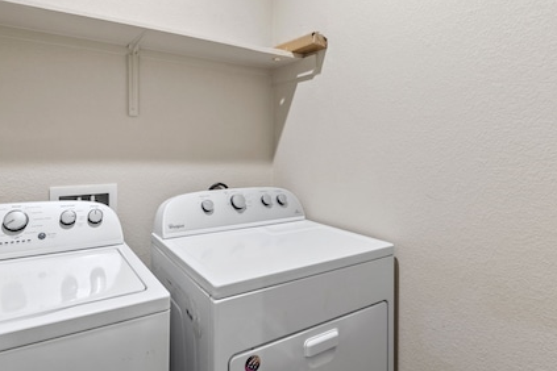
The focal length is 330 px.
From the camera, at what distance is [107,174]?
4.24 ft

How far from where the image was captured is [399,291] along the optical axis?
1213 millimetres

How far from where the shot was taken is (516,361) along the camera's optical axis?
0.95 metres

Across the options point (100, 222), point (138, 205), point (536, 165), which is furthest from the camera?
point (138, 205)

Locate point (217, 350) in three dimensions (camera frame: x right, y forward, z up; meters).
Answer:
(-0.15, 0.80, -0.38)

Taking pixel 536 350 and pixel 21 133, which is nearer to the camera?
pixel 536 350

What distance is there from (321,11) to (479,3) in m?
0.66

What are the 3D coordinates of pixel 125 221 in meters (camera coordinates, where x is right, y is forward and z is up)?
(-0.65, 1.35, -0.15)

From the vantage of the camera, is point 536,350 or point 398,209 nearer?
point 536,350

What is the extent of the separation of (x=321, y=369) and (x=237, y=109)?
3.81 feet

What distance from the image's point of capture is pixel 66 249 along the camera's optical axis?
101cm

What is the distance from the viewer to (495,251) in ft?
3.16

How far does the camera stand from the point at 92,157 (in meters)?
1.25

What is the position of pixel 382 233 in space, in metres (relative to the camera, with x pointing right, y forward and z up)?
(0.37, 1.24, -0.16)

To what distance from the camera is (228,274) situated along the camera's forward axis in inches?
33.8

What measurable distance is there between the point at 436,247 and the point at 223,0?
4.68ft

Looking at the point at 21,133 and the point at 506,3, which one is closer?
the point at 506,3

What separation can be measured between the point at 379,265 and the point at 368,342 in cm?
24

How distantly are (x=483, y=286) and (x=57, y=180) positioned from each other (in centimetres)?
145

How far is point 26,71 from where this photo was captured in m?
1.09

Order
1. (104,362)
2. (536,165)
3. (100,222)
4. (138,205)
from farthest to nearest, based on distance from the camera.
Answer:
(138,205) > (100,222) > (536,165) > (104,362)

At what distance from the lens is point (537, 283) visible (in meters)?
0.90

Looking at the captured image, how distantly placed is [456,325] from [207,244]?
81 cm
